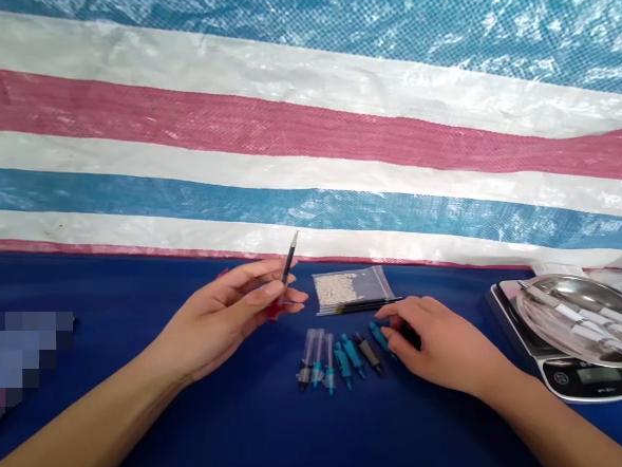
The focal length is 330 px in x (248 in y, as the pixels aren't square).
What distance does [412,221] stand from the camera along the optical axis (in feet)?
1.455

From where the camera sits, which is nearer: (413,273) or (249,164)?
(249,164)

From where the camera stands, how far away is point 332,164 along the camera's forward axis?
39.8 cm

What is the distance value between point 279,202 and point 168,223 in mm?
164

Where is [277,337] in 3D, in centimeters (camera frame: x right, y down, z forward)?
(-3.8, 15.7, 37.1)

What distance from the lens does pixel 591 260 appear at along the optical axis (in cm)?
43.4

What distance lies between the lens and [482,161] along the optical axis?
1.142ft

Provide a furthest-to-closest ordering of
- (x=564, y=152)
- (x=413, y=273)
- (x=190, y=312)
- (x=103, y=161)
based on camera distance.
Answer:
1. (x=413, y=273)
2. (x=103, y=161)
3. (x=564, y=152)
4. (x=190, y=312)

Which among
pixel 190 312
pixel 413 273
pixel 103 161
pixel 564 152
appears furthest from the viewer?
pixel 413 273

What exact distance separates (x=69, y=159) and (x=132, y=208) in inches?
3.52

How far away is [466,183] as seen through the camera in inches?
15.54

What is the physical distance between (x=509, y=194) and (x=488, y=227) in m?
0.063

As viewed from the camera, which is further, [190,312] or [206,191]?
[206,191]

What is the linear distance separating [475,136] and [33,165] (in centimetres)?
49.8

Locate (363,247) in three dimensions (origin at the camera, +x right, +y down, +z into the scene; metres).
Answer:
(0.078, 0.028, 0.484)

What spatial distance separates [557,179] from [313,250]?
34.1 centimetres

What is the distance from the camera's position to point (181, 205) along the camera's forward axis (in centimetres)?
47.4

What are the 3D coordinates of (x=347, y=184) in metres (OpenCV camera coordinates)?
(0.046, -0.079, 0.418)

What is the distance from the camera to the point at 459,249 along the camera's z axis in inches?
17.86

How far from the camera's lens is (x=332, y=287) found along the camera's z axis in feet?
1.435

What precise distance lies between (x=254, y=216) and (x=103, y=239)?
0.215 meters

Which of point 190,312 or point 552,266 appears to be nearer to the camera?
point 190,312

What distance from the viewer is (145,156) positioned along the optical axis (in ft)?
1.389
